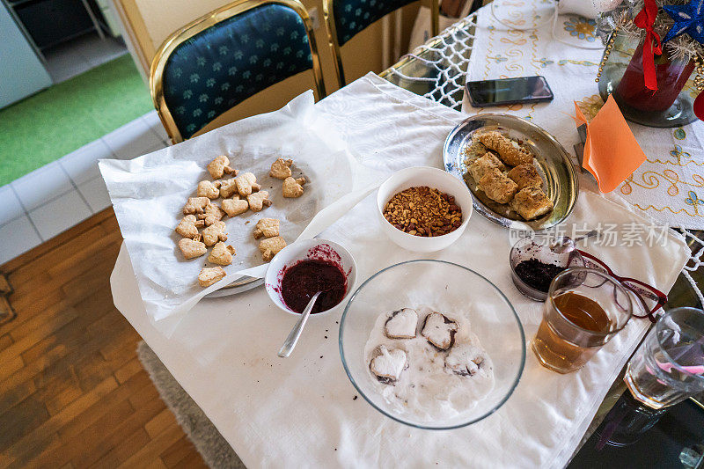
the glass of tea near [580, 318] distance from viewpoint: 0.58m.
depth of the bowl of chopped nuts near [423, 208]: 0.69m.
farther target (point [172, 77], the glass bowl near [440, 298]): Point [172, 77].
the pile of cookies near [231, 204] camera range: 0.77m.
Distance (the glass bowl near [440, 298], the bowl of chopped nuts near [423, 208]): 0.13m.
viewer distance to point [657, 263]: 0.66m.
